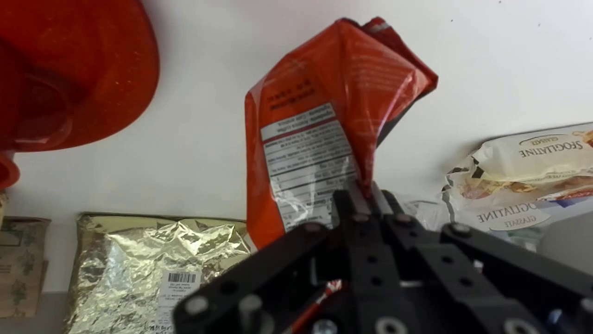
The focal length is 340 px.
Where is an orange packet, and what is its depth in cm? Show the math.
Location: (305, 92)
Edge pixels: (265, 75), (370, 186)
Apparent size = sqrt((370 - 265)^2 + (186 - 75)^2) = 153 px
Real size: about 8.0 cm
Depth = focal length * real size / apparent size = 340 * 8.0 / 153 = 17.8 cm
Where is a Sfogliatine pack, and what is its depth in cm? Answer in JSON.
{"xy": [533, 176], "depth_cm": 38.7}
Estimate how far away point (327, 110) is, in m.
0.168
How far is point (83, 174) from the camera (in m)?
0.384
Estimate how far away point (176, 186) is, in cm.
43.9
